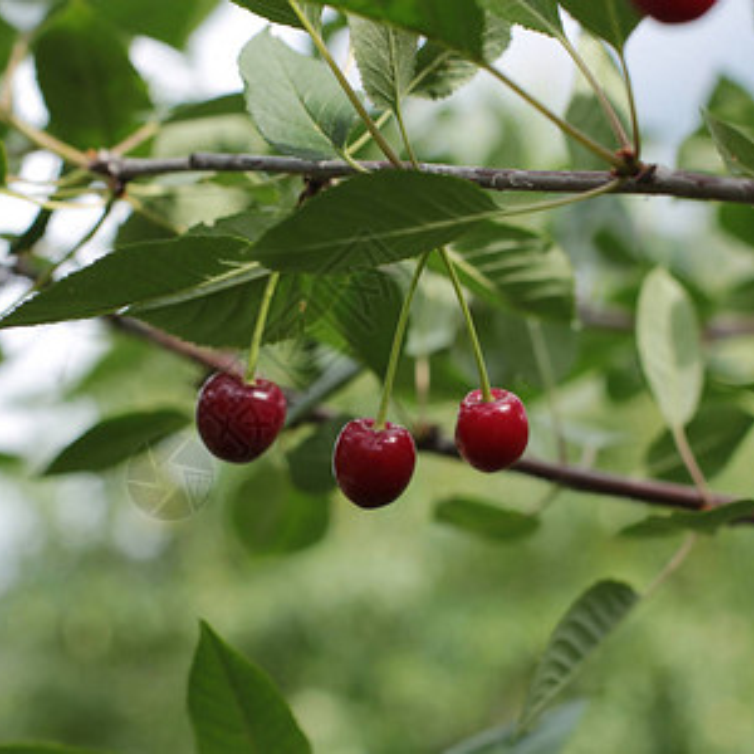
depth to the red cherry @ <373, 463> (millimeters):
340
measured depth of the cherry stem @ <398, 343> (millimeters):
350
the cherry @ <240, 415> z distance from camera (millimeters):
348
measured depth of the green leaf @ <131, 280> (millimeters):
315
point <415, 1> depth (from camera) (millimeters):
292
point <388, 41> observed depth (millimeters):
326
